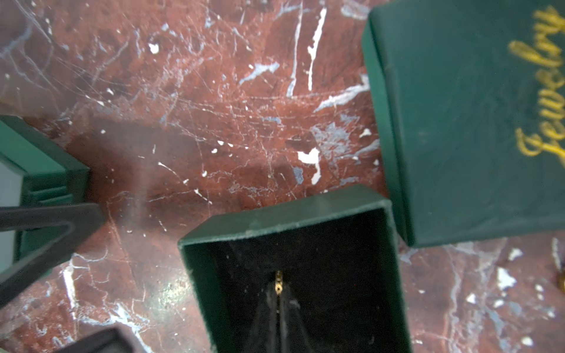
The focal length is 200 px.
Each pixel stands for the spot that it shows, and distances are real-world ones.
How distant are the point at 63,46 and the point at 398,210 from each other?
0.721 ft

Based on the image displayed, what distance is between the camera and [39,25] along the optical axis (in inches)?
5.30

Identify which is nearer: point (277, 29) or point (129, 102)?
point (277, 29)

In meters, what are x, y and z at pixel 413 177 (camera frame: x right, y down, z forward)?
(0.050, 0.000, 0.072)

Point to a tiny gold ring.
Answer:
(279, 282)

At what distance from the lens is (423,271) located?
96 mm

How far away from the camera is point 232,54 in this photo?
0.341 feet

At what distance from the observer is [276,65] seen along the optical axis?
0.099 metres

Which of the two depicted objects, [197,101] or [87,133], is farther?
[87,133]

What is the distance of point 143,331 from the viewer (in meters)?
0.155

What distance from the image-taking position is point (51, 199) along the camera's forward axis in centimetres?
12.2

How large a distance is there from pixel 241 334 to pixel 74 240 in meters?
0.111

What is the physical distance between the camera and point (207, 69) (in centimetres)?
10.9

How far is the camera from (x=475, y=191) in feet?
0.222

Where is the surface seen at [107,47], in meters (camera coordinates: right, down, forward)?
(-0.104, -0.075, 0.123)

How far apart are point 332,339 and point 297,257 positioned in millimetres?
43

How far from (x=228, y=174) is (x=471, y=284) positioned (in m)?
0.130
